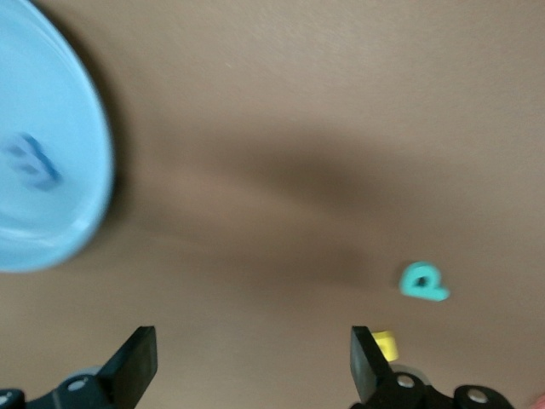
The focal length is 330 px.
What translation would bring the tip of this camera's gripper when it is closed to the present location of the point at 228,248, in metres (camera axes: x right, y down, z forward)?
(-0.025, -0.032, 0.087)

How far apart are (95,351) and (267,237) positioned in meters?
0.202

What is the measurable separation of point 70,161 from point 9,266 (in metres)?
0.096

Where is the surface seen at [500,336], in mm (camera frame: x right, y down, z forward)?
(175, 99, 254)

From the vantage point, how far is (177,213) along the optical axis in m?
0.245

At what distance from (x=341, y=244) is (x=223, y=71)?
0.143 metres

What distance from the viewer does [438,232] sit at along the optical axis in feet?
0.757

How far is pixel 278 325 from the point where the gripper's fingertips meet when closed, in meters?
0.113

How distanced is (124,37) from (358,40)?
5.73 inches

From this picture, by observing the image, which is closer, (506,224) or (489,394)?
(489,394)

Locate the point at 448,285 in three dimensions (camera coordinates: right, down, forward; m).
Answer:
(0.129, 0.057, 0.244)

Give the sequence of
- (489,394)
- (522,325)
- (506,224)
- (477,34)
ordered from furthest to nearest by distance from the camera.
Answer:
(522,325), (506,224), (477,34), (489,394)

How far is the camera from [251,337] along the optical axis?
0.278 meters

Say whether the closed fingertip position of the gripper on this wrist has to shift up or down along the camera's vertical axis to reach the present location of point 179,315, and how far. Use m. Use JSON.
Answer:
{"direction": "down", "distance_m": 0.028}

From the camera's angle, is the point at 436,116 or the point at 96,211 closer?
the point at 436,116

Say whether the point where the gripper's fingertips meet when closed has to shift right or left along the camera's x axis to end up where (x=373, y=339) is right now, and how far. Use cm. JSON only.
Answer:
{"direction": "right", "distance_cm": 5.0}

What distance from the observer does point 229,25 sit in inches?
7.87

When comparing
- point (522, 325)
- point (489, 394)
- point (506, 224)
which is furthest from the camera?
point (522, 325)

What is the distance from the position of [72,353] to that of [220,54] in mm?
295

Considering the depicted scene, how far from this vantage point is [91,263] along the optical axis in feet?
0.879

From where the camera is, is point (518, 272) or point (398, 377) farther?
point (518, 272)

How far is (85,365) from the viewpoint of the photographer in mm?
308

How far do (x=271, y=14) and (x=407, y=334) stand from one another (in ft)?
0.822

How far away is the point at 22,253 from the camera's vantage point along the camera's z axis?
249 mm

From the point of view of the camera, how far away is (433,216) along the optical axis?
22.7 centimetres

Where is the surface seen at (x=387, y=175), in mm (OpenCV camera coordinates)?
(76, -22, 221)

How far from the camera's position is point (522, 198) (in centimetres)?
21.7
